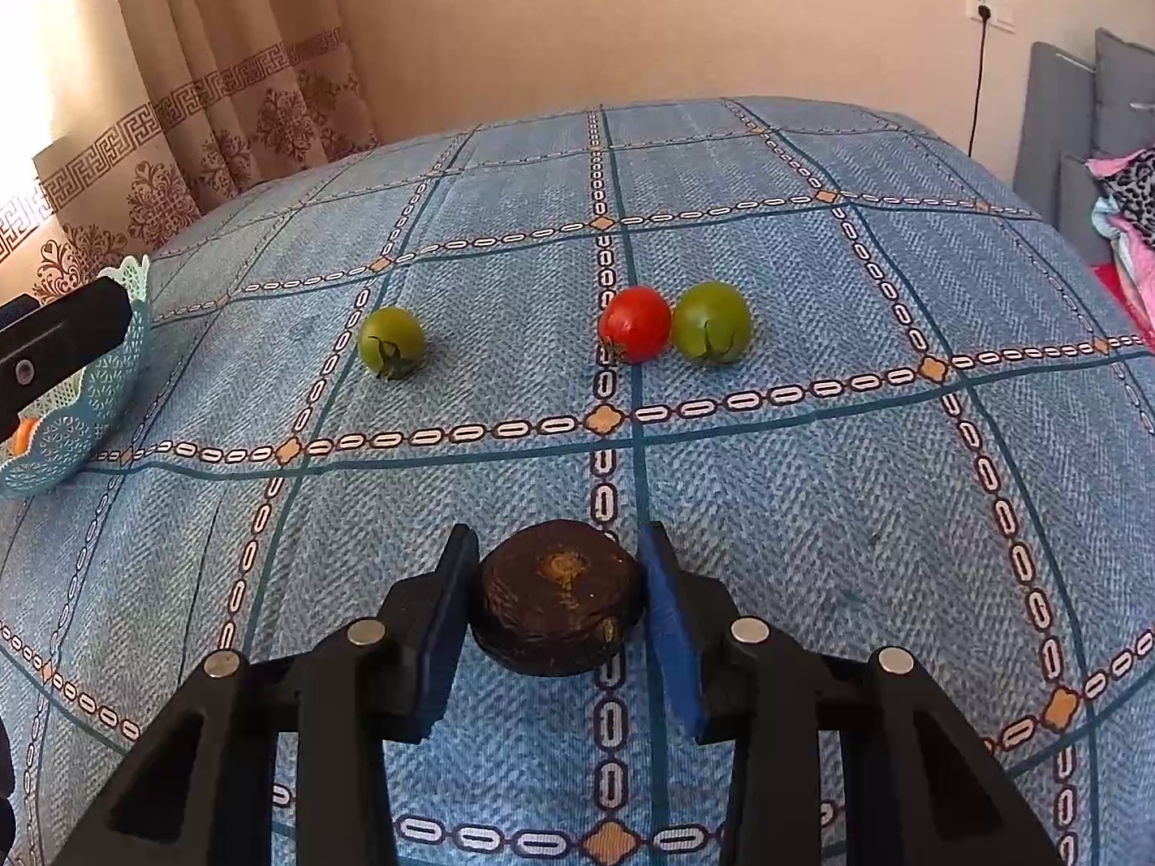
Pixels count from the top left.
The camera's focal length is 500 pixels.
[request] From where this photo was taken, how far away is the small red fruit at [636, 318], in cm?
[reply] About 16.8 centimetres.
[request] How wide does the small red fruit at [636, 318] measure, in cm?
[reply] About 2.5 centimetres.
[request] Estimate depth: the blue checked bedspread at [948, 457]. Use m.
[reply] About 0.123 metres.
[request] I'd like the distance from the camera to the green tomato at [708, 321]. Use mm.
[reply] About 156 millimetres.
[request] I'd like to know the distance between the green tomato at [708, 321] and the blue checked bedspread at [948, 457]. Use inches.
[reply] About 3.7 inches.
